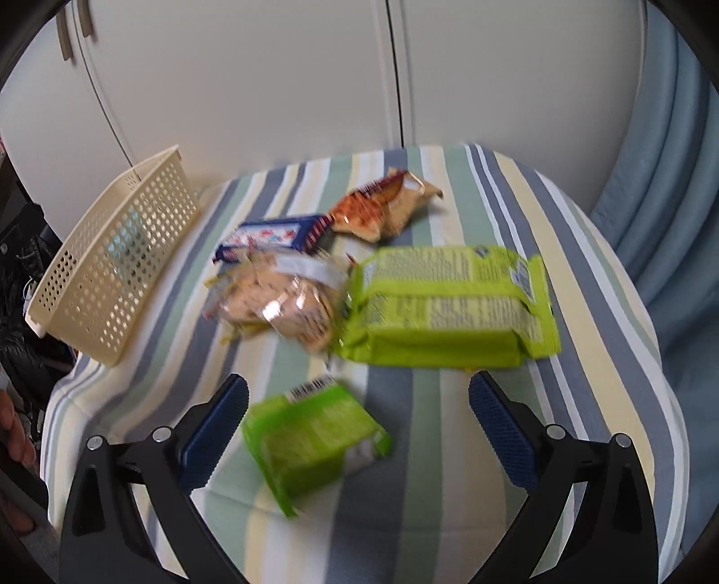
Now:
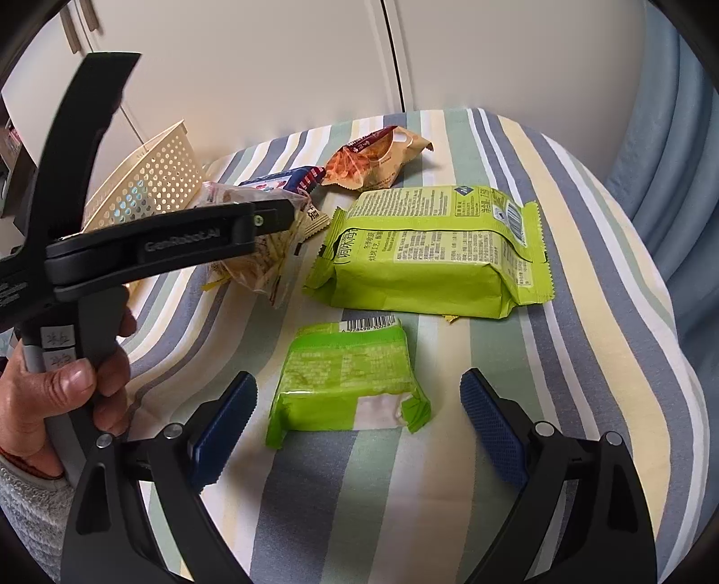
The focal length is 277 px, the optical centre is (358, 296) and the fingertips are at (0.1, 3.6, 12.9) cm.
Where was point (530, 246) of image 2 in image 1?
[538, 302]
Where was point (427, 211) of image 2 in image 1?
[451, 275]
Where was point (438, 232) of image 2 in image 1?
[464, 298]
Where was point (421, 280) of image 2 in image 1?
[449, 342]
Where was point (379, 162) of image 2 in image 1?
[390, 208]
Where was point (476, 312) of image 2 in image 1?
[493, 364]
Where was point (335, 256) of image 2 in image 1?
[366, 320]
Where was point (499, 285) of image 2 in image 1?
[517, 343]
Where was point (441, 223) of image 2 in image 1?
[466, 288]
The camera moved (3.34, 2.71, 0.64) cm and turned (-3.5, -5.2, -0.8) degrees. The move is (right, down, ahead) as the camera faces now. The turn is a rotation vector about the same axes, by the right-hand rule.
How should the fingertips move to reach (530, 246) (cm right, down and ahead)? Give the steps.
Match in image 1: (538, 302)
Lens distortion: too large to triangulate
Depth: about 14.2 cm
Right of the camera: about 10.4 cm
Down from the camera: about -3.0 cm
Offset = (right, down, depth) - fingertips = (10.4, -3.0, 14.2) - (0.1, 3.6, 12.9) = (10.3, -6.6, 1.3) cm
Is that point where the fingertips would close? no
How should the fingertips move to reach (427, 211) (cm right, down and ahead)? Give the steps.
Match in image 1: (451, 275)
Lens distortion: small
With the camera's turn undone = (451, 275) rotated by (3.5, 5.2, 0.8) degrees = (481, 258)
Shift in x = 481 - 427 = 54 px
Pixels from centre = 481 - 358 = 123 px
Depth = (focal length * move right - pixels from centre * move ahead) / shift = (277 * 3.34 - 123 * 0.64) / 54 = (925.18 - 78.72) / 54 = 846.46 / 54 = 15.7 cm
Right of the camera: about 4.1 cm
Down from the camera: about -5.0 cm
Offset = (right, down, depth) - fingertips = (4.1, -5.0, 15.7) - (0.1, 3.6, 12.9) = (4.0, -8.6, 2.8) cm
Is that point where the fingertips would close? no
